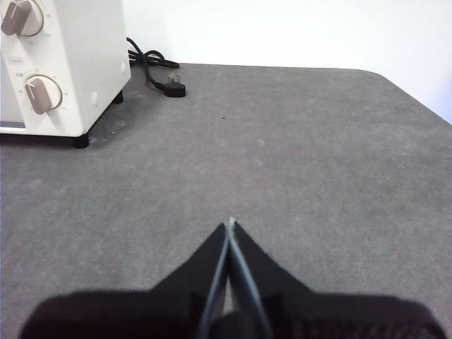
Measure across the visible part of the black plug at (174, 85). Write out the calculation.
Real size ≈ 3.4 cm
Edges: (164, 85), (184, 85)
Apparent size = 184 − 164 = 20 px
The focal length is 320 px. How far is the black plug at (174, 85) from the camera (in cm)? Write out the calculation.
Distance from the camera = focal length × real size / apparent size = 320 × 3.4 / 20 = 54.4 cm
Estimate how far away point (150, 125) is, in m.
0.46
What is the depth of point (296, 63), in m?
0.74
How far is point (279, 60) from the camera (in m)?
0.74
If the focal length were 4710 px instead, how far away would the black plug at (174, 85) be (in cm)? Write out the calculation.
Distance from the camera = focal length × real size / apparent size = 4710 × 3.4 / 20 = 800.7 cm
